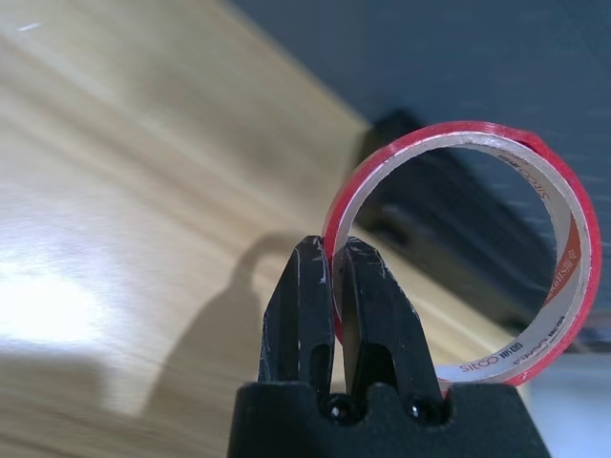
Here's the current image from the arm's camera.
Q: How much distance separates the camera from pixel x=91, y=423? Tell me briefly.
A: The range from the camera to pixel x=91, y=423 is 121 mm.
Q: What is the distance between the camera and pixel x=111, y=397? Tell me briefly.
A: Measured from the camera, pixel x=111, y=397 is 127 mm away.
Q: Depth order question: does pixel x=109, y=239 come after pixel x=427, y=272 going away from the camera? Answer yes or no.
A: no
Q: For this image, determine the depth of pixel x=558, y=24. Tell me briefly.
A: The distance between the lens and pixel x=558, y=24 is 180 mm.
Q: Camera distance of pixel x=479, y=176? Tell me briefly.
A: The camera's distance to pixel x=479, y=176 comes out to 261 mm.
